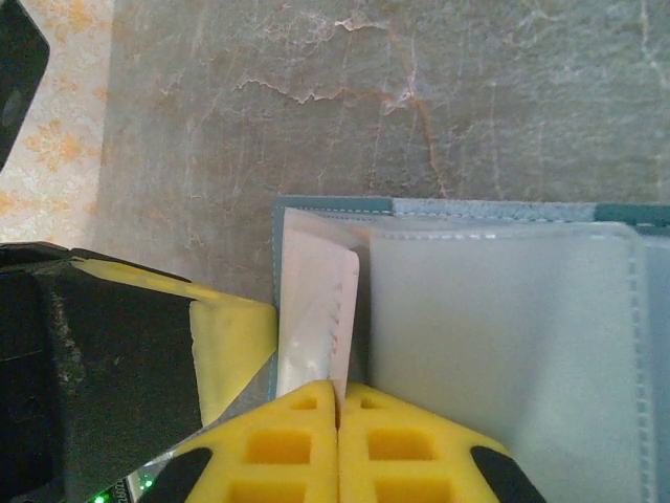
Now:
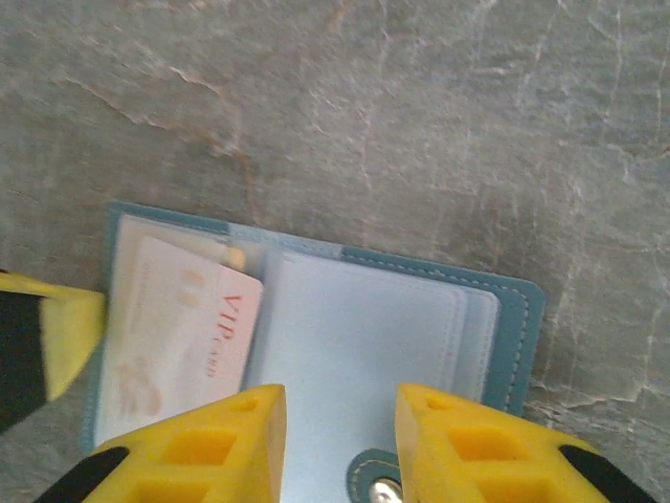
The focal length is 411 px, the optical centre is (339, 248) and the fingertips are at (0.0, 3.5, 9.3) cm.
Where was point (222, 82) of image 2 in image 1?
[391, 12]
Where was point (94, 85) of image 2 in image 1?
[268, 76]
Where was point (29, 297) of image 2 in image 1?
[184, 299]
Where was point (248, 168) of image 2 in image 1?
[429, 117]
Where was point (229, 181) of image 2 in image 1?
[405, 144]
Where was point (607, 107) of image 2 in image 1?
out of view
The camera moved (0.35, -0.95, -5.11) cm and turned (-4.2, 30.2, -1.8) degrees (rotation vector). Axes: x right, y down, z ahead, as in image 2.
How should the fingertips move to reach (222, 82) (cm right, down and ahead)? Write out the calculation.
In image 1: (391, 12)
Lens distortion: small
With the camera's turn undone = (391, 12) rotated by (4.2, -30.2, 1.8) degrees = (171, -52)
Parallax in y = -52 - 82 = -134 px
Pixels from centre = -52 - 248 = -300 px
Depth = (focal length * move down - pixels from centre * move ahead) / parallax = (411 * (-0.95) - (-300) * (-5.11)) / (-134) = (-390.45 - 1533) / (-134) = -1923.45 / (-134) = 14.4 cm
Right of the camera = (x - centre x) * depth / focal length = (222 - 339) * 14.4 / 411 = -4.1 cm
Down from the camera = (y - centre y) * depth / focal length = (82 - 248) * 14.4 / 411 = -5.8 cm
Offset = (right, down, depth) - fingertips = (-4.1, -5.8, 14.4) - (0.0, 3.5, 9.3) = (-4.1, -9.3, 5.1) cm
If I closed now, would that point be between the fingertips? no
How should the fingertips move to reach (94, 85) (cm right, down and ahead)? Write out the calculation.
In image 1: (268, 76)
Lens distortion: small
With the camera's turn undone = (268, 76) rotated by (4.2, -30.2, 1.8) degrees = (-7, -25)
Parallax in y = -25 - 85 = -110 px
Pixels from centre = -25 - 248 = -273 px
Depth = (focal length * move down - pixels from centre * move ahead) / parallax = (411 * (-0.95) - (-273) * (-5.11)) / (-110) = (-390.45 - 1395.03) / (-110) = -1785.48 / (-110) = 16.2 cm
Right of the camera = (x - centre x) * depth / focal length = (94 - 339) * 16.2 / 411 = -9.7 cm
Down from the camera = (y - centre y) * depth / focal length = (85 - 248) * 16.2 / 411 = -6.4 cm
Offset = (right, down, depth) - fingertips = (-9.7, -6.4, 16.2) - (0.0, 3.5, 9.3) = (-9.7, -9.9, 6.9) cm
If I closed now, would that point be between the fingertips? no
